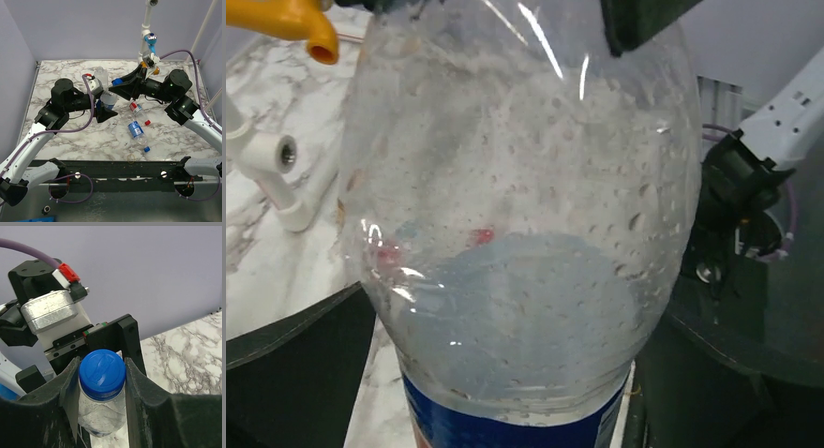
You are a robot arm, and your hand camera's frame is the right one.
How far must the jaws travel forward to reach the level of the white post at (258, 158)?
22.4 centimeters
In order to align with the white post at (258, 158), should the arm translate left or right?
left
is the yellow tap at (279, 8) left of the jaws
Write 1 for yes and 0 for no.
1
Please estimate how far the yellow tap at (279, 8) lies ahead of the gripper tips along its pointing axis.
20.5 centimeters
